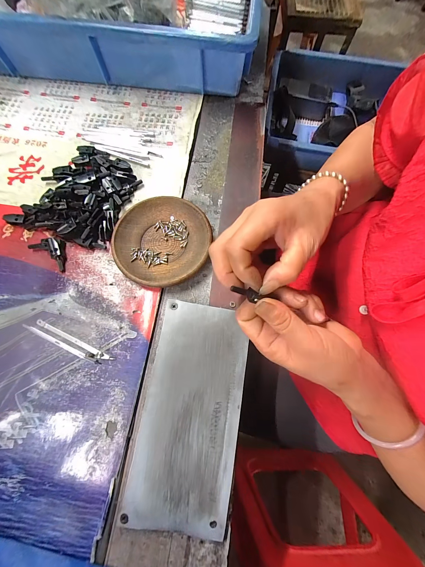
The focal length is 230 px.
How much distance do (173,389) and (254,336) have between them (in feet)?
0.317

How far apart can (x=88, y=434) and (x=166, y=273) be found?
177mm

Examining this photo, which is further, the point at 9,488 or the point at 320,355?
the point at 9,488

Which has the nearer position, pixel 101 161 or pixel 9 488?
pixel 9 488

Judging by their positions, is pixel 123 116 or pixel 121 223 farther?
pixel 123 116

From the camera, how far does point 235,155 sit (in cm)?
32.5

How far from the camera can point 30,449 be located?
219mm

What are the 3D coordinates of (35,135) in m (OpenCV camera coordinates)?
(-0.259, -0.216, 0.334)

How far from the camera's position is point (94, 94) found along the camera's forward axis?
14.05 inches

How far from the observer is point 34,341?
0.811 feet

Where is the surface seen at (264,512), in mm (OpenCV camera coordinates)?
(105, 463, 462)

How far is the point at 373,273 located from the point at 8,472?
1.321 feet

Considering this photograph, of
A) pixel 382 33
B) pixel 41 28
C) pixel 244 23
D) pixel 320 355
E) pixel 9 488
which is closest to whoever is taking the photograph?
pixel 320 355

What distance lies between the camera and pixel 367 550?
1.225 ft

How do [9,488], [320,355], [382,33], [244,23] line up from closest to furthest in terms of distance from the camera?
[320,355]
[9,488]
[244,23]
[382,33]

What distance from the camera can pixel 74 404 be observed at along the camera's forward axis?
0.759 feet

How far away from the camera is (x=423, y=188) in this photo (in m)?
0.187

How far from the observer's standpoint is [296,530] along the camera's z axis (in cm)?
65.5

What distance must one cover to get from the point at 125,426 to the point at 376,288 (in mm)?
285

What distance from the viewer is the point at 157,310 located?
262 millimetres

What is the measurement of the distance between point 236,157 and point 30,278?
1.013 ft

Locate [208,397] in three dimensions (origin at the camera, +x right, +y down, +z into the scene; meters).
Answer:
(-0.004, 0.113, 0.226)

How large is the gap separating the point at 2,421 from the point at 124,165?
0.321 meters
